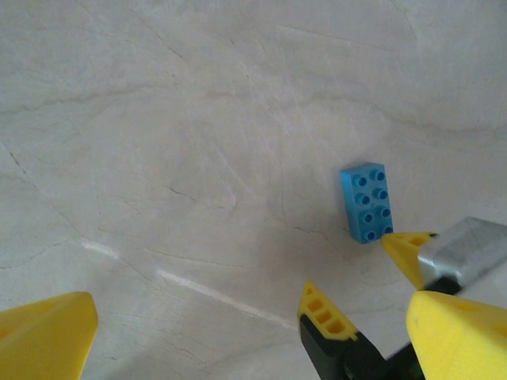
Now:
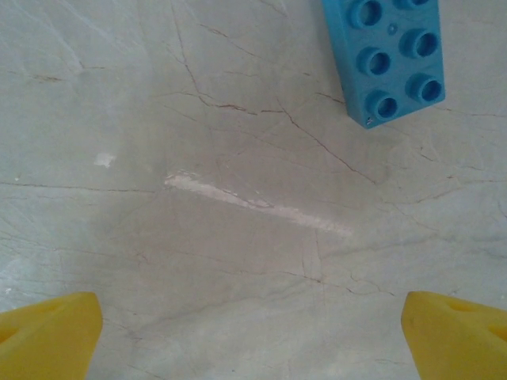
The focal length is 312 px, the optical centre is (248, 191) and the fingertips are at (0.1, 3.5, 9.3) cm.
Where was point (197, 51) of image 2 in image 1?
[288, 202]
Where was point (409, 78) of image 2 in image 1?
[380, 225]
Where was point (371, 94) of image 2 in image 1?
[364, 229]
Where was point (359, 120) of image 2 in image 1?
[357, 240]
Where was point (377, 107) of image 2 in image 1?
[367, 235]
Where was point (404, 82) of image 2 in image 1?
[378, 227]
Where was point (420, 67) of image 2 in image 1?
[383, 221]
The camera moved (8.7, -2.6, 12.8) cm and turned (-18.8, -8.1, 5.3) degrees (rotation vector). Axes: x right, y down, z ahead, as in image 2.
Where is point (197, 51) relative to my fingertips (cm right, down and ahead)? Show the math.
In image 1: (288, 202)
Lens distortion: small
Without the rotation = (288, 202) rotated by (18.8, 8.1, -5.3) degrees = (333, 89)
Shift in x = 333 - 197 = 136 px
Pixels from centre = 333 - 248 = 85 px
Depth = (focal length * move right - pixels from centre * move ahead) / shift = (312 * 8.7 - 85 * 12.8) / 136 = (2714.4 - 1088) / 136 = 1626.4 / 136 = 12.0 cm
Right of the camera = (x - centre x) * depth / focal length = (197 - 248) * 12.0 / 312 = -2.0 cm
Down from the camera = (y - centre y) * depth / focal length = (51 - 191) * 12.0 / 312 = -5.4 cm
From the fingertips = (right, down, depth) - fingertips = (-2.0, -5.4, 12.0) - (0.1, 3.5, 9.3) = (-2.1, -8.9, 2.7) cm
Would closing now pinch that exact spot? no
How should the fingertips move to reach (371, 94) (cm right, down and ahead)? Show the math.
In image 1: (364, 229)
Lens distortion: small
Without the rotation = (364, 229) rotated by (18.8, 8.1, -5.3) degrees = (419, 110)
Shift in x = 419 - 371 = 48 px
Pixels from centre = 419 - 248 = 171 px
Depth = (focal length * move right - pixels from centre * move ahead) / shift = (312 * 8.7 - 171 * 12.8) / 48 = (2714.4 - 2188.8) / 48 = 525.6 / 48 = 11.0 cm
Right of the camera = (x - centre x) * depth / focal length = (371 - 248) * 11.0 / 312 = 4.3 cm
Down from the camera = (y - centre y) * depth / focal length = (94 - 191) * 11.0 / 312 = -3.4 cm
From the fingertips = (right, down, depth) - fingertips = (4.3, -3.4, 11.0) - (0.1, 3.5, 9.3) = (4.2, -6.9, 1.7) cm
Would closing now pinch that exact spot? no
